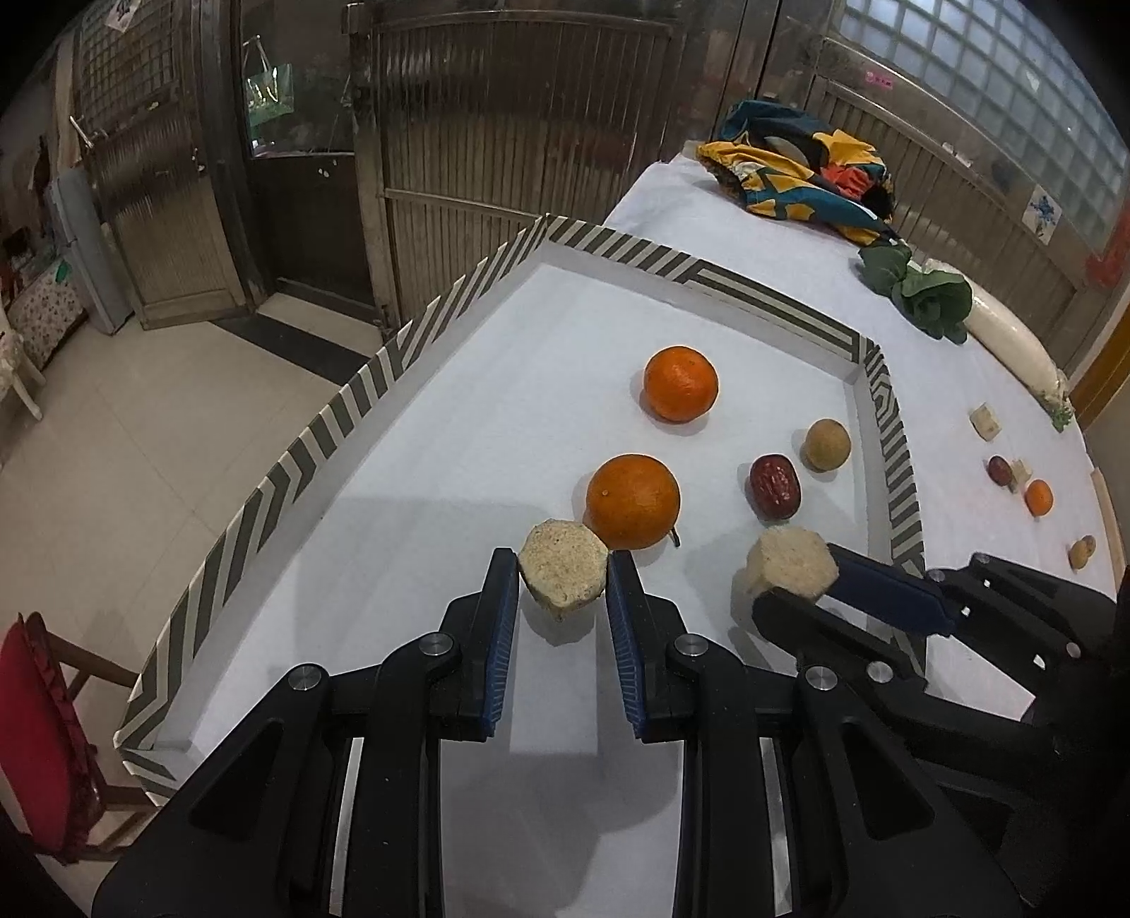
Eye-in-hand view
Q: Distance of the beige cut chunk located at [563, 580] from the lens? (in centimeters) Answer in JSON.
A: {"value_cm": 11.4}
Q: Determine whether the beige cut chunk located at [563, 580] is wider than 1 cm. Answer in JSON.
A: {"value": true}
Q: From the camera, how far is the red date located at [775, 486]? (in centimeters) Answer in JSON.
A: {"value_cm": 16.0}
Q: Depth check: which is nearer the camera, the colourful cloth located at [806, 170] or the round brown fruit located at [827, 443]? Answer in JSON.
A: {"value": "round brown fruit"}
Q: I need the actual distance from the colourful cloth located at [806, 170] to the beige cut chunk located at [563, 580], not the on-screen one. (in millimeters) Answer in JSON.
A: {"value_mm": 548}
